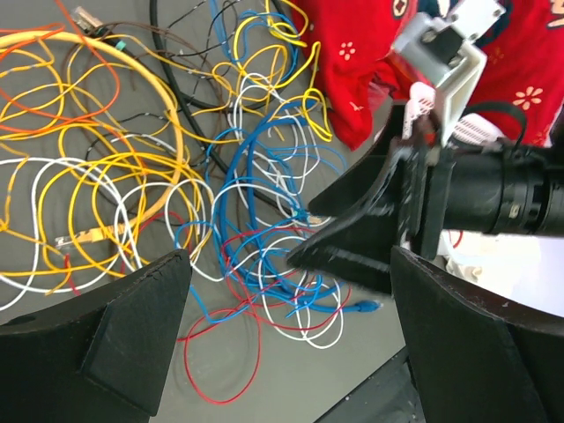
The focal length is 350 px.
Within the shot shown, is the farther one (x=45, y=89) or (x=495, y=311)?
(x=45, y=89)

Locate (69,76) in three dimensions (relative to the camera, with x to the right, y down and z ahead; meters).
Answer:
(-0.172, -0.108, 0.270)

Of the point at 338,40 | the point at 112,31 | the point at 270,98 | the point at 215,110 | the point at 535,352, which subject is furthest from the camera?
the point at 338,40

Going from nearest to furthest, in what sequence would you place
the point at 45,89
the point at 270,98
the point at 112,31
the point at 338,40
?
the point at 45,89 < the point at 112,31 < the point at 270,98 < the point at 338,40

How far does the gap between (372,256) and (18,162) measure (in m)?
0.249

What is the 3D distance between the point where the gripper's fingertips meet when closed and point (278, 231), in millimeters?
224

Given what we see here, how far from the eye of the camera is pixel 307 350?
0.364 metres

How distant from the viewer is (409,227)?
0.197m

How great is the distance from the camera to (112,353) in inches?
3.35

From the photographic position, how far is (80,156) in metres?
0.263

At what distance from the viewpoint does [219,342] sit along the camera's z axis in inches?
11.86

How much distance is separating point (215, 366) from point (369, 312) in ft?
0.753

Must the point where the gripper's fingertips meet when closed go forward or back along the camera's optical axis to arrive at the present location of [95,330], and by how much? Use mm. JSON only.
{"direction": "back", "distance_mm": 71}

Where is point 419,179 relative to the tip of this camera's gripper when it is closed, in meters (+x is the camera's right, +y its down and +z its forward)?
(0.071, -0.037, 0.038)

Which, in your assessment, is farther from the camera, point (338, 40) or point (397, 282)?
point (338, 40)

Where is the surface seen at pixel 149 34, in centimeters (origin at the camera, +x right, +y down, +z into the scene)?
(-13.4, -17.3, 33.2)

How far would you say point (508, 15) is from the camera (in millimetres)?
566

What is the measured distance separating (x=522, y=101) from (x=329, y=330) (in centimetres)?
55.5

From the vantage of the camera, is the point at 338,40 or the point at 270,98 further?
the point at 338,40

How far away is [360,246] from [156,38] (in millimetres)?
280

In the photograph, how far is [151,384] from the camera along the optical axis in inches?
4.25

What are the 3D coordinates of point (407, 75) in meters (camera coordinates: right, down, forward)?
(0.213, -0.241, 0.602)

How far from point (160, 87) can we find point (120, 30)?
0.069 m

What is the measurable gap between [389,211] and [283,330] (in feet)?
0.654

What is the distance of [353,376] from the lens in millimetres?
399

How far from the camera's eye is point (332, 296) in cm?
41.0

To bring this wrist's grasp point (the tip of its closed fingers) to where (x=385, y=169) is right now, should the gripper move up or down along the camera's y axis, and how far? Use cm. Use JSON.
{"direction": "up", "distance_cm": 4.3}
